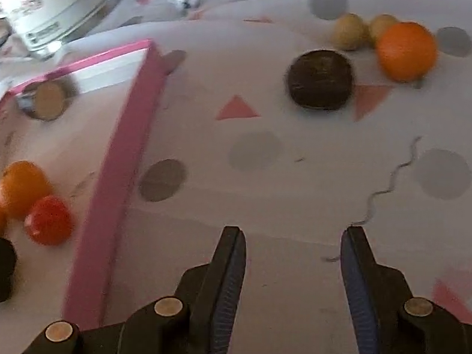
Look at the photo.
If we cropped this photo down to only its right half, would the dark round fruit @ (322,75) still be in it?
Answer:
yes
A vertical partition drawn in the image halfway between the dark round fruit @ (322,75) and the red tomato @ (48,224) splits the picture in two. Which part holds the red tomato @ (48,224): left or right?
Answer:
left
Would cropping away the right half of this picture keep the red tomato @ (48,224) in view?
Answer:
yes
